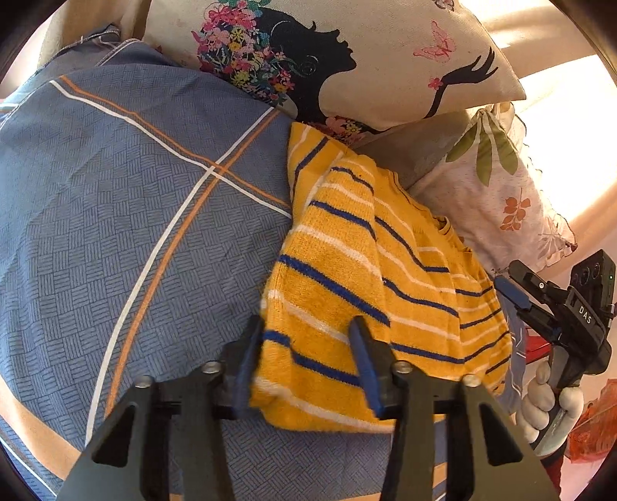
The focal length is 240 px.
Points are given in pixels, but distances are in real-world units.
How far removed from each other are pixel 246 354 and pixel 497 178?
0.386 m

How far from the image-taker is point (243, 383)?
0.071 metres

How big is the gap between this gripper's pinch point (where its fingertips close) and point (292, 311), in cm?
2.3

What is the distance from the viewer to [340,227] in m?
0.132

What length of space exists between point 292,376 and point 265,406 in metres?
0.020

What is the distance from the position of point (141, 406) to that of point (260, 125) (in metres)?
0.238

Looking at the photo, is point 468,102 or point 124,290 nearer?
point 124,290

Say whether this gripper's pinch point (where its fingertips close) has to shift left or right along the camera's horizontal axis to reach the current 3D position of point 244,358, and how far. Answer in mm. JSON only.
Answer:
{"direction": "left", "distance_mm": 23}

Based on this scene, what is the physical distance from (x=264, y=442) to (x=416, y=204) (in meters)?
0.339

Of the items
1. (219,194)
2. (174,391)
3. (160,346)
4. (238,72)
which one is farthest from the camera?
(238,72)

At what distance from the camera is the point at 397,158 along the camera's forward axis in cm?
33.9

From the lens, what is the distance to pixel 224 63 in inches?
6.52

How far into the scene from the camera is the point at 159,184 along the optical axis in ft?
0.412

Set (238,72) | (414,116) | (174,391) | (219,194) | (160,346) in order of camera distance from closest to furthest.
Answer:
(174,391)
(160,346)
(219,194)
(238,72)
(414,116)

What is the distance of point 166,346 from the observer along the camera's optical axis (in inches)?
3.67

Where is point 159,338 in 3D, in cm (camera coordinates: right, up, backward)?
(-7.0, -3.8, -9.3)

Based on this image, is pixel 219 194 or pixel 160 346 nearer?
pixel 160 346

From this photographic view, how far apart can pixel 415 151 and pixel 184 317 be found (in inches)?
14.61

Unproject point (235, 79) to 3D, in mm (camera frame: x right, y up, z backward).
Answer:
(-75, 188, -188)

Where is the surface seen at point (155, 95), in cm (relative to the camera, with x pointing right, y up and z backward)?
(-13.3, 14.4, -14.0)

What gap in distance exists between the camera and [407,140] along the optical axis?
1.028ft

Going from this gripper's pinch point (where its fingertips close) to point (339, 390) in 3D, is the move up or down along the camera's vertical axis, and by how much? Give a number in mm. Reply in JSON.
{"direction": "down", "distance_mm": 30}

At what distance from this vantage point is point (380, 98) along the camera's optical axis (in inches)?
7.35

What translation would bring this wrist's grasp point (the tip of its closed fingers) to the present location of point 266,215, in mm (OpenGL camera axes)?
(-28, 65, -34)

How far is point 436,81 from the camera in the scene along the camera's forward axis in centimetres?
14.8

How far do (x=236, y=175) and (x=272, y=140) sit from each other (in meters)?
0.068
